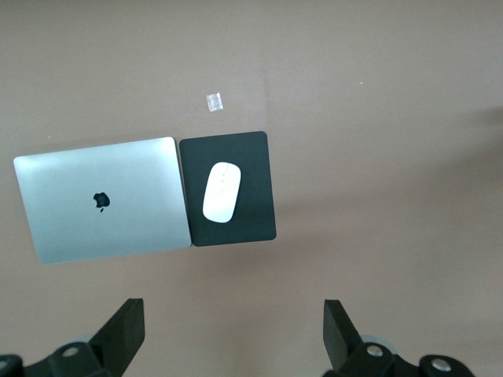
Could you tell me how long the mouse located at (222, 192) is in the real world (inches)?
4.4 inches
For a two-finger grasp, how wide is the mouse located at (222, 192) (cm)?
5.8 centimeters
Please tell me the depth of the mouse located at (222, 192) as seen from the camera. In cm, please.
55.4 centimeters
